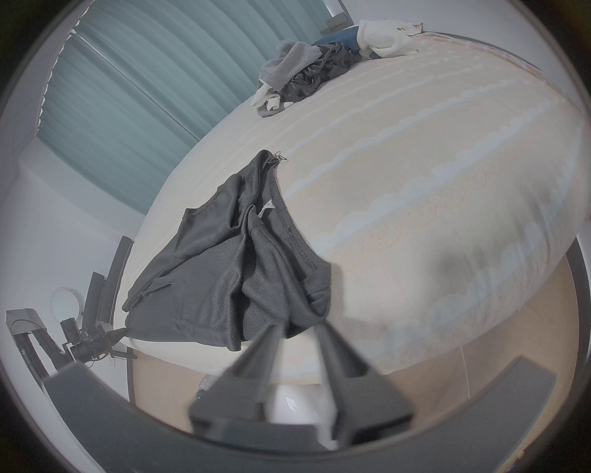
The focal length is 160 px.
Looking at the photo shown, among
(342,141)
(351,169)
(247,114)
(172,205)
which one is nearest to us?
(351,169)

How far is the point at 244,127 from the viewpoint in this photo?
41.0cm

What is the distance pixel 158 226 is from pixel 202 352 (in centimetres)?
57.8

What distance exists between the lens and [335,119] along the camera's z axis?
0.189 metres

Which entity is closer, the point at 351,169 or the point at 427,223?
the point at 427,223

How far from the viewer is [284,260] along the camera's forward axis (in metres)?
0.119

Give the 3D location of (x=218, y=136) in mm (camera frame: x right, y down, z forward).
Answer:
(-356, -462, 620)

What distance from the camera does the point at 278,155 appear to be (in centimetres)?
21.5

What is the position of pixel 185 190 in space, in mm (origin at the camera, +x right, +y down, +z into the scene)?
(-363, -153, 453)

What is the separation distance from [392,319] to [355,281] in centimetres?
3.1

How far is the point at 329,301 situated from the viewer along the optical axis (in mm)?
95

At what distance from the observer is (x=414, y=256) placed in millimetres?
82

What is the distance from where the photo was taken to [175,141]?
1.292m

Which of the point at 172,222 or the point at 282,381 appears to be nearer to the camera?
the point at 282,381

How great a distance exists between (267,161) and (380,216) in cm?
16.6

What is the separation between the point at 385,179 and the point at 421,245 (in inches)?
2.30

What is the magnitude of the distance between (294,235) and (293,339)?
78 mm

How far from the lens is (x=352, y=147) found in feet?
0.480

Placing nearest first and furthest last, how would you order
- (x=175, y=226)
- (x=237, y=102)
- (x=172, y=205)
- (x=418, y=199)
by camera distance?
(x=418, y=199) → (x=175, y=226) → (x=172, y=205) → (x=237, y=102)

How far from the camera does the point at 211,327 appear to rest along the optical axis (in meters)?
0.116

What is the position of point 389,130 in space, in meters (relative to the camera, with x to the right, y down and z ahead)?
(0.097, -0.110, 0.132)

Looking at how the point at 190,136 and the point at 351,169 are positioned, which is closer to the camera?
the point at 351,169

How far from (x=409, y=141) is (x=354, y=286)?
138 mm
